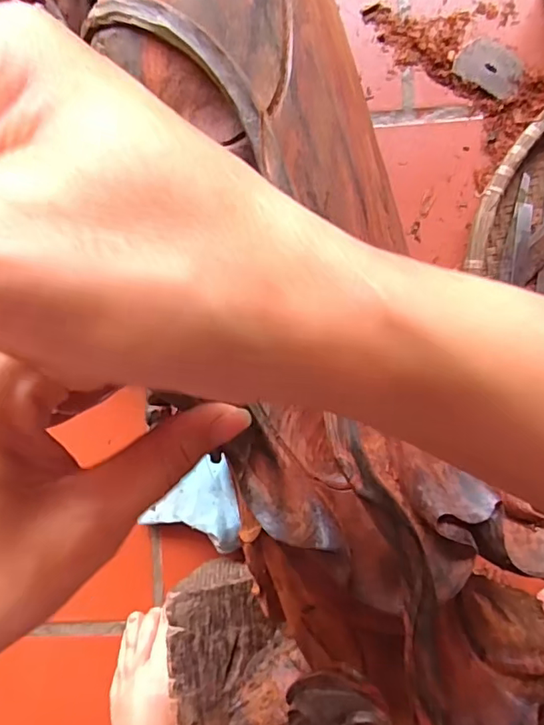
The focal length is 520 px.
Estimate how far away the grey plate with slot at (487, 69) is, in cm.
41.5
